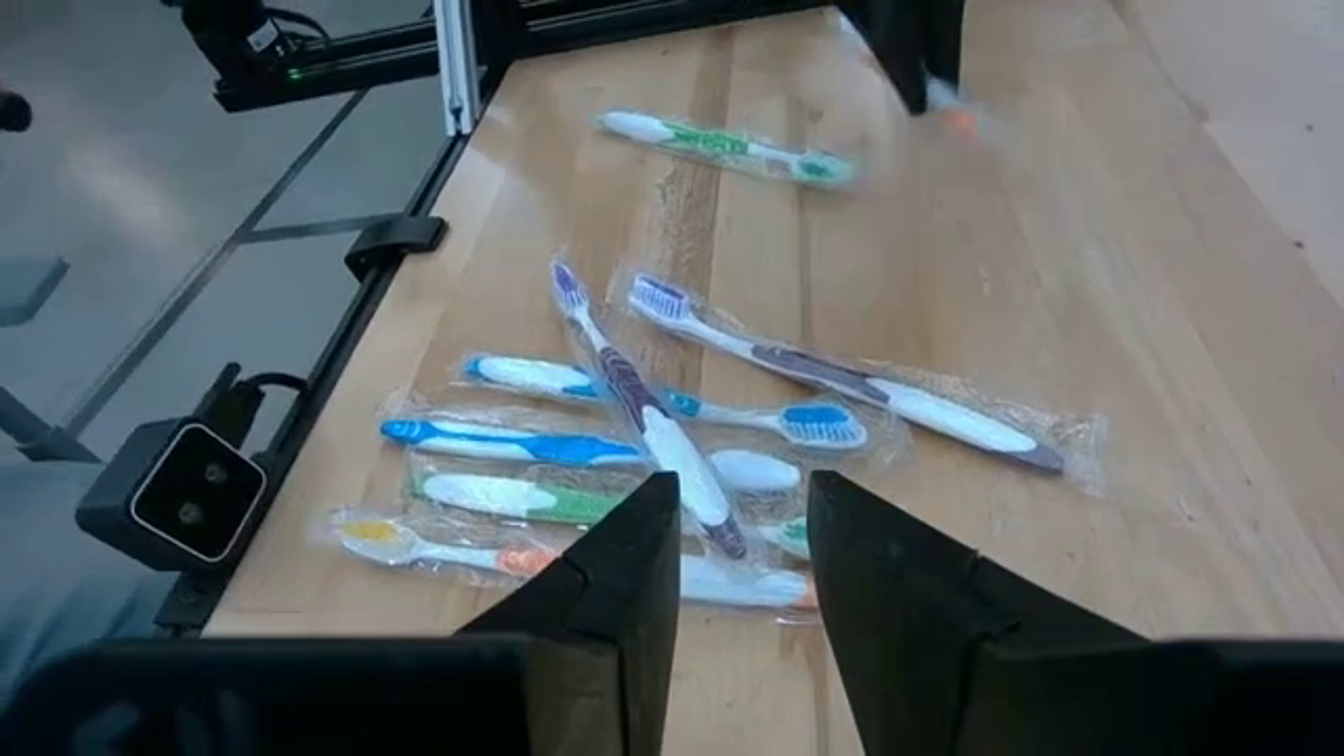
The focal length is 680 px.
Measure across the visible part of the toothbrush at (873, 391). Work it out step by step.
True size ~ 18.6 cm
Edge pixels: (630, 291), (1061, 469)
Size in the image = sqrt((1061 - 630)**2 + (469 - 291)**2) = 466 px
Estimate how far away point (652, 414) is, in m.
0.249
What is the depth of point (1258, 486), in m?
0.207
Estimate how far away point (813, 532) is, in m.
0.101
